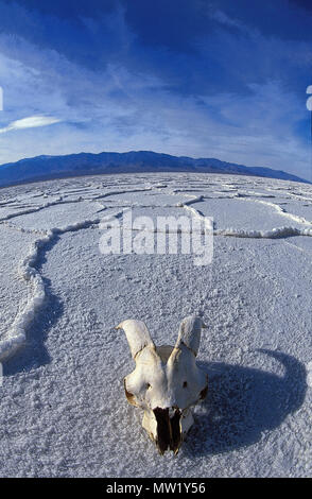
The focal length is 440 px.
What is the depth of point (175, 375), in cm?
72.7
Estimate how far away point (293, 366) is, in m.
0.88
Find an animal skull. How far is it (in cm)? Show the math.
Position in the image: (166, 380)
Edge pixels: (141, 321), (170, 449)
Size in the image = √((170 − 141)² + (449 − 321)²) = 131 px
Physical size ≈ 22.0 cm
Depth = focal length × physical size ÷ size in the image = 440 × 22.0 ÷ 131 = 73.9 cm
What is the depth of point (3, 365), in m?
0.88
